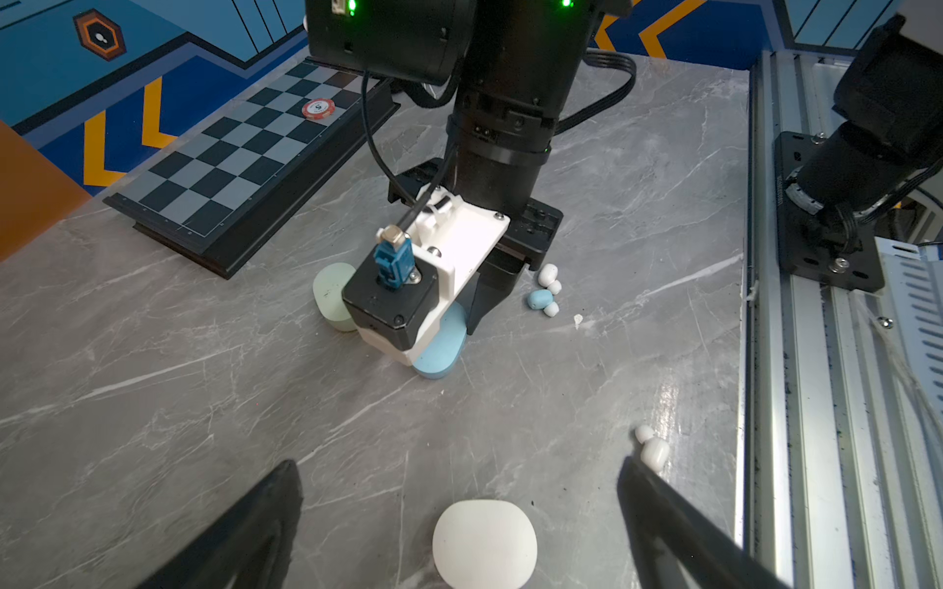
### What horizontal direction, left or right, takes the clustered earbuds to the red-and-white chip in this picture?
Left

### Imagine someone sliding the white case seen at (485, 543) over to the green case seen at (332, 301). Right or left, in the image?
Left

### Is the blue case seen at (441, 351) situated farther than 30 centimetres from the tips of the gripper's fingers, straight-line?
Nope

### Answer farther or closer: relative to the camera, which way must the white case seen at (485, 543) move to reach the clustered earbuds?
Farther

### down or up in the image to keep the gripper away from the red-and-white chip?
Down

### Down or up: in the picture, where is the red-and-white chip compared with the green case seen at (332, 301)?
Up

